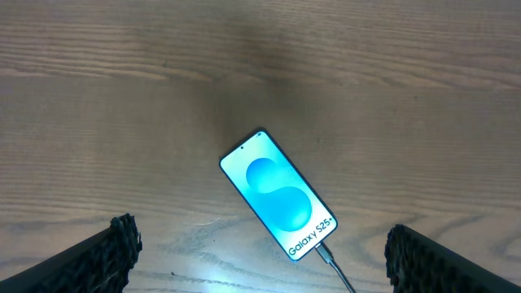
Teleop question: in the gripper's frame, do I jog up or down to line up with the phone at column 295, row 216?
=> You'd move down.
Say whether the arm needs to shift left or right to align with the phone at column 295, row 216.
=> Right!
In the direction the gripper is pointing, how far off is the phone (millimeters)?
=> 186 mm from the fingertips.
